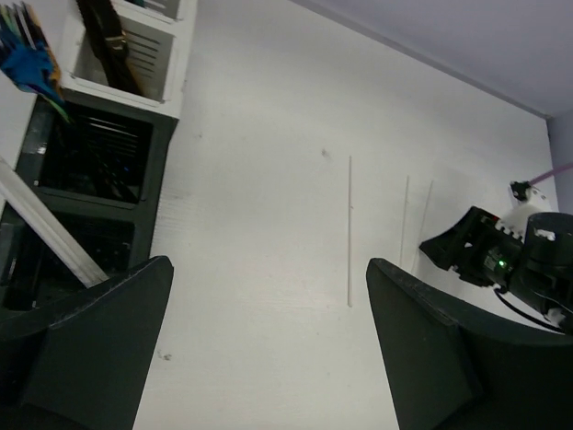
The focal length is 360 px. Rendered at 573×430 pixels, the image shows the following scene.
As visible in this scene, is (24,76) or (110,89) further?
(110,89)

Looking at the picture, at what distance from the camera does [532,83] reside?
0.80 meters

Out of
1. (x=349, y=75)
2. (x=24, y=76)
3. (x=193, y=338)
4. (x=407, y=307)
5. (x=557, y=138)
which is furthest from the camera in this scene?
(x=557, y=138)

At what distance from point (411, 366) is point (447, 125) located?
2.268ft

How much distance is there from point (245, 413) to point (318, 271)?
0.20 meters

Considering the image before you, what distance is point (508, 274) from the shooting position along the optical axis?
0.44 meters

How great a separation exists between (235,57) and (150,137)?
0.836ft

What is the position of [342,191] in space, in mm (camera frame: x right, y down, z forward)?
(85, -36, 551)

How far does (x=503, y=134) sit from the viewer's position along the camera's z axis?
0.77 metres

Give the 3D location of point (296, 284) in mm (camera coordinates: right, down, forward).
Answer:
(14, 94, 482)

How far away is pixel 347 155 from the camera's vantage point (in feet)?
1.88

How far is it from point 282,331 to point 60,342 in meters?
0.41

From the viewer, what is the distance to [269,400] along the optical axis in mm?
431

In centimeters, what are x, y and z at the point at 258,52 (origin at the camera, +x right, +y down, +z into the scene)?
(-4.2, -24.5, 54.4)

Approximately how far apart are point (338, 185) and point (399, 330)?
44.9 cm

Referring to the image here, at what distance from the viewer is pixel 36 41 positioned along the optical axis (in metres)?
0.24

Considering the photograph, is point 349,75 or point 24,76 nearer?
point 24,76

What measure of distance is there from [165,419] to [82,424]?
349 mm

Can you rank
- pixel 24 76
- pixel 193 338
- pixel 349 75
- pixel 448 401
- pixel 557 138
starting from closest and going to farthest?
pixel 448 401, pixel 24 76, pixel 193 338, pixel 349 75, pixel 557 138

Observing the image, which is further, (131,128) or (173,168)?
(173,168)

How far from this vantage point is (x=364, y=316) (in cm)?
51.8

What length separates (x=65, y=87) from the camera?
0.29m

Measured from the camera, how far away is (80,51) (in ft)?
1.00
